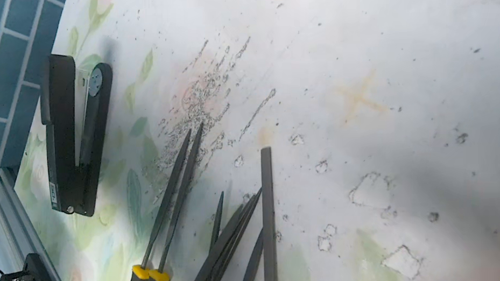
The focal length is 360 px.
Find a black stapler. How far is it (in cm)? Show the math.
Location: (75, 133)
Edges: (46, 132), (103, 139)
Size in pixels = sqrt((103 - 46)^2 + (139 - 132)^2) = 57 px
True size: about 5.4 cm
Depth = focal length * true size / size in pixels = 360 * 5.4 / 57 = 34.1 cm
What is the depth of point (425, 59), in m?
0.179
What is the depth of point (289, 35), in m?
0.236
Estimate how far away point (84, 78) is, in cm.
38.2
